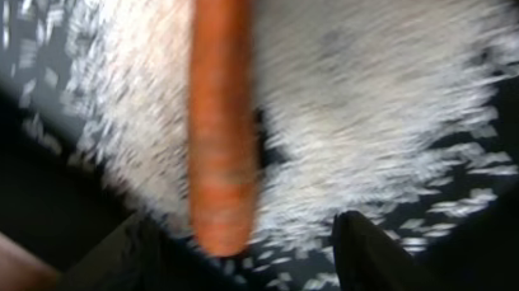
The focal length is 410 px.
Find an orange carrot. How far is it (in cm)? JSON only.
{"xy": [223, 165], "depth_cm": 14.8}
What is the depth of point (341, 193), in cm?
18.2
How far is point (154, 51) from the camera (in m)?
0.158
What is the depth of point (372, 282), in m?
0.069
